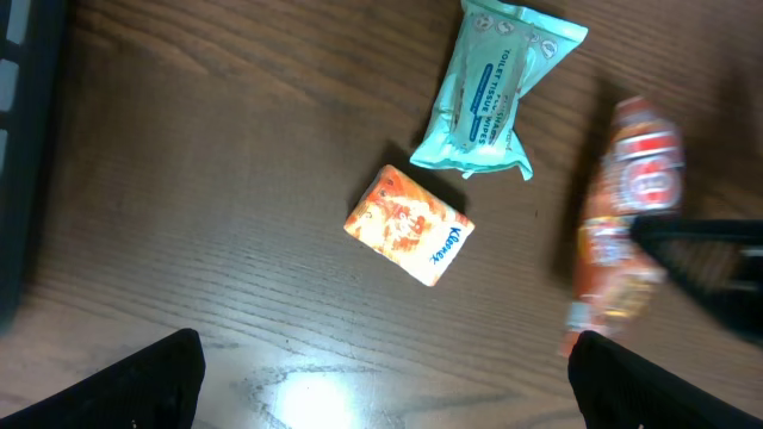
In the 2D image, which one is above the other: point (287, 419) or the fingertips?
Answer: the fingertips
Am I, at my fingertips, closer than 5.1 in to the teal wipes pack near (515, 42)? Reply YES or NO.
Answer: NO
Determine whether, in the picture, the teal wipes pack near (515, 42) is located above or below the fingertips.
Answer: above
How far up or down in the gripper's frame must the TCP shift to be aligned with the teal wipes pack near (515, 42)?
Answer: up: 2.5 in
